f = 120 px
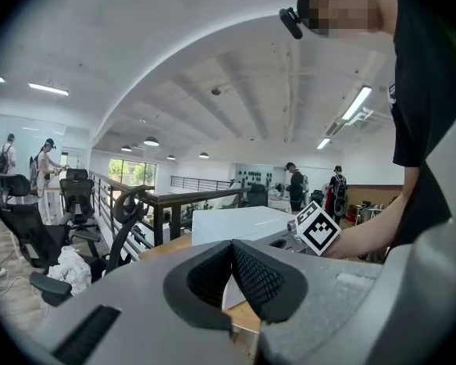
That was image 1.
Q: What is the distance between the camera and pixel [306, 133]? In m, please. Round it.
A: About 4.3 meters.
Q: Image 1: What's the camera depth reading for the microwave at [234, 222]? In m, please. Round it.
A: About 0.4 meters.
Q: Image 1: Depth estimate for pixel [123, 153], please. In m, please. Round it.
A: About 4.9 meters.
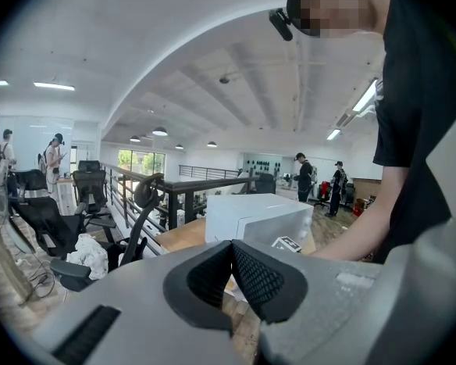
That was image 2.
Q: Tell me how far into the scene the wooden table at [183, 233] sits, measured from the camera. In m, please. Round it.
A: About 0.7 meters.
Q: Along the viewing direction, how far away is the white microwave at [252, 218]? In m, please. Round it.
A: About 0.4 meters.
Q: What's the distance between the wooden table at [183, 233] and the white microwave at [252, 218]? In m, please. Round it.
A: About 0.5 meters.
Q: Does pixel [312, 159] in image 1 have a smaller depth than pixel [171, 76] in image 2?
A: No.
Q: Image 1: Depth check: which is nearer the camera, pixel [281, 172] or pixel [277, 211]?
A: Pixel [277, 211].
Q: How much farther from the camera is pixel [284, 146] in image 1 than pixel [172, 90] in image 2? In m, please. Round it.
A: 1.9 meters.
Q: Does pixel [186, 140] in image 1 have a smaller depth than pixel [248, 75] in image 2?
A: No.
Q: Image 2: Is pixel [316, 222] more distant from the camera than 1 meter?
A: Yes.
